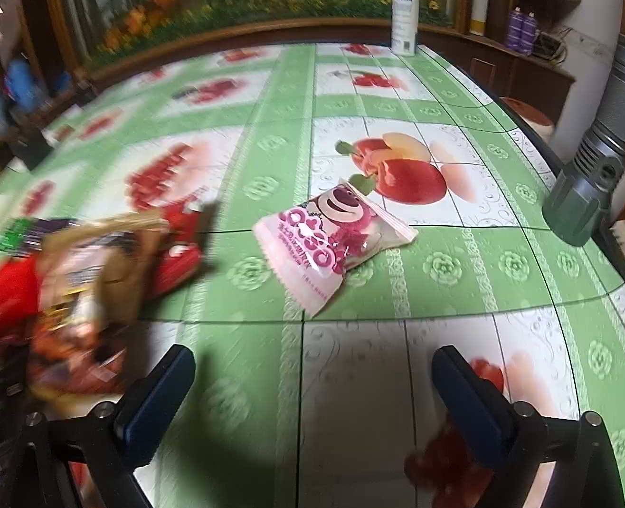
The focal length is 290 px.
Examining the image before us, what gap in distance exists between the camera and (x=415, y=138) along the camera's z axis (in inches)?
8.74

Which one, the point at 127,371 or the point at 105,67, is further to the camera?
the point at 105,67

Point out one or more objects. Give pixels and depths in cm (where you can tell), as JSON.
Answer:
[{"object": "grey flashlight", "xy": [603, 160]}, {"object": "pink bear packet", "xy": [335, 241], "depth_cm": 12.5}]

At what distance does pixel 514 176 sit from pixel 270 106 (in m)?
0.240

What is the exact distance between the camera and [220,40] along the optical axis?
89.4 cm

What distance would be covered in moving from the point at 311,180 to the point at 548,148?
24.5 cm

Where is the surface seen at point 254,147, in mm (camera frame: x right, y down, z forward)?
(-47, -86, 221)

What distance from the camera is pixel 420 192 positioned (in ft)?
0.585

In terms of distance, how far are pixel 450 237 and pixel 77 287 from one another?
19.3 centimetres

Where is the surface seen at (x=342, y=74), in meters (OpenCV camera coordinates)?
(0.039, -0.236, 0.330)

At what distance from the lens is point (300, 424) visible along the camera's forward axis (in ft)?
0.329

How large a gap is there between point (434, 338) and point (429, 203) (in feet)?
0.294

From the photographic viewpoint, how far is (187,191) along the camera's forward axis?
0.629 ft

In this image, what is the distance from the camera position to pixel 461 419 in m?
0.075

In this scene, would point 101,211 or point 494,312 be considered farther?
point 101,211

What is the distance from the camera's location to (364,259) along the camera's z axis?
13.6 centimetres

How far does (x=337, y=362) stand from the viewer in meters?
0.116
